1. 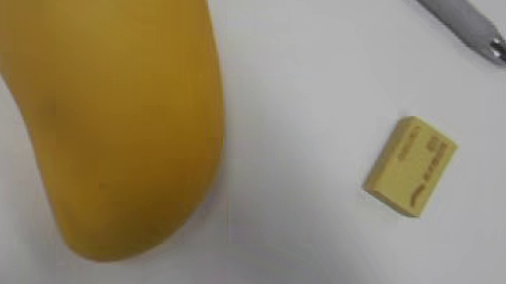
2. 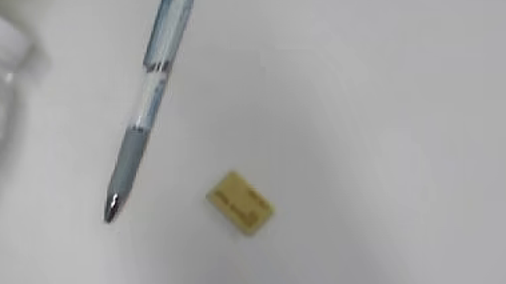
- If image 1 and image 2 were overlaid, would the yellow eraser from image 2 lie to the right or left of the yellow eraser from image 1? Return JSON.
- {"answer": "left"}
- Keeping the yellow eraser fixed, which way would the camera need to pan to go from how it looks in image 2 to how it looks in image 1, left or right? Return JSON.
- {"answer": "left"}
